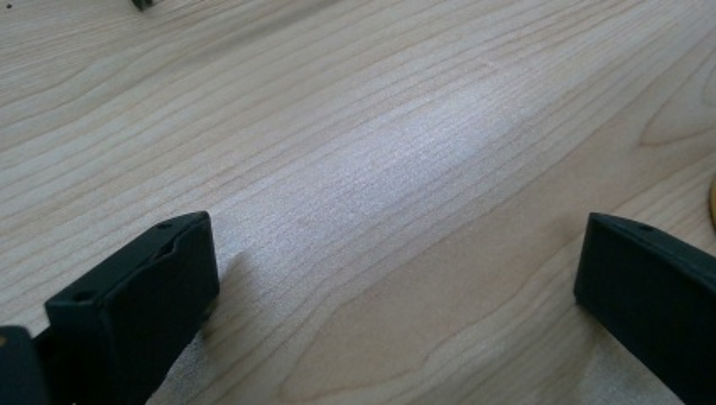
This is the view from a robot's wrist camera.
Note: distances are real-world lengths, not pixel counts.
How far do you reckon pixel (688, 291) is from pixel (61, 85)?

Approx. 179 millimetres

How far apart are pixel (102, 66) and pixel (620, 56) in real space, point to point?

Approx. 186 millimetres

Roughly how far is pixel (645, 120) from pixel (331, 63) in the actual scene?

Approx. 107 millimetres

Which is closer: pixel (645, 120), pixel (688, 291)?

Pixel (688, 291)

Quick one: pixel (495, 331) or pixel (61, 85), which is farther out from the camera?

Pixel (61, 85)

